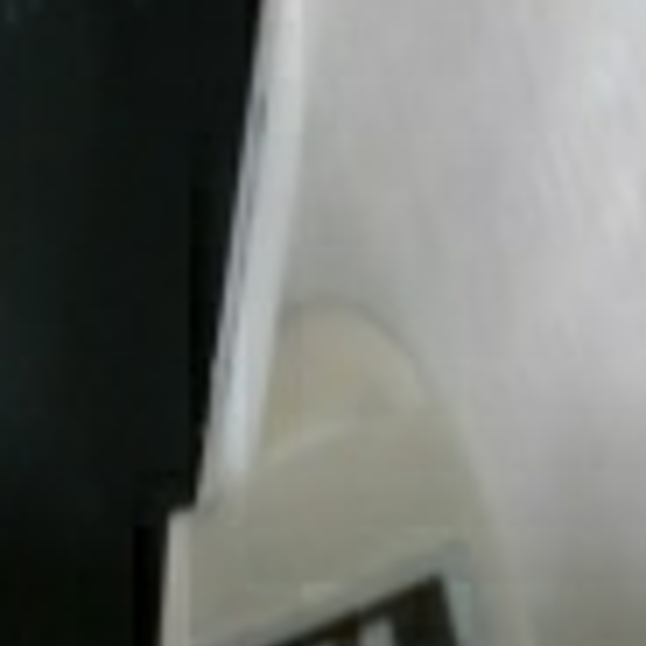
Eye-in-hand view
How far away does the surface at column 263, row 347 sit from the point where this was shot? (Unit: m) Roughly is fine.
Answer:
0.11 metres.
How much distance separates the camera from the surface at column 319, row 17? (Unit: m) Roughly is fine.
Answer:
0.13 metres.
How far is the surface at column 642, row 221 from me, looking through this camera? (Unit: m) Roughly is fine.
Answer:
0.14 metres.
